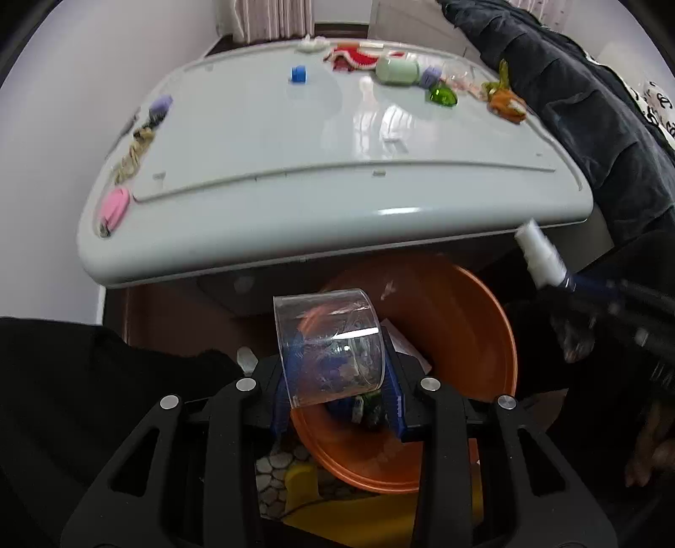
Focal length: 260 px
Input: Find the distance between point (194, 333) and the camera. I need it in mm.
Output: Approx. 503 millimeters
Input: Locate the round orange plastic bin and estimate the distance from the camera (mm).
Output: (464, 320), 294 millimeters
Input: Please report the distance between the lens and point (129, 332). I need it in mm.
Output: Approx. 454 millimeters
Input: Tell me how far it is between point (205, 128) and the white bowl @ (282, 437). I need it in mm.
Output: The camera can't see the white bowl from here.
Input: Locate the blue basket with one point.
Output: I can't see the blue basket here.
